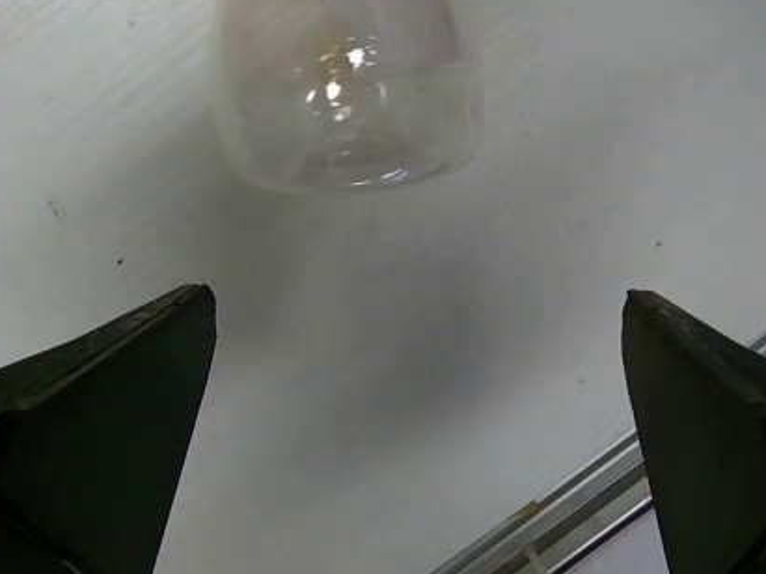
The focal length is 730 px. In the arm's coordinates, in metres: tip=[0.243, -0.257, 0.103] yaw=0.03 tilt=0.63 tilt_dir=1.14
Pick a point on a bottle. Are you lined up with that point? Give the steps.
Bottle: pixel (349, 86)
Spot straight below the gripper: (340, 190)
Offset right in the image ≈ 0.004 m
Offset up in the image ≈ 0.032 m
Image right, in the arm's axes = (cos(yaw), sin(yaw)) = (cos(0.03), sin(0.03)) = (1.000, 0.030)
Image up, in the arm's axes = (-sin(yaw), cos(yaw)) = (-0.030, 1.000)
Move = offset right × image right + offset up × image up = 0.004 × (1.000, 0.030) + 0.032 × (-0.030, 1.000) = (0.003, 0.032) m
Target = tip + move = (0.243, -0.257) + (0.003, 0.032) = (0.246, -0.225) m
Distance to move = √(0.003² + 0.032²) = 0.032 m
Lined up (within 0.02 m)? 0.032 ≥ 0.02, so no
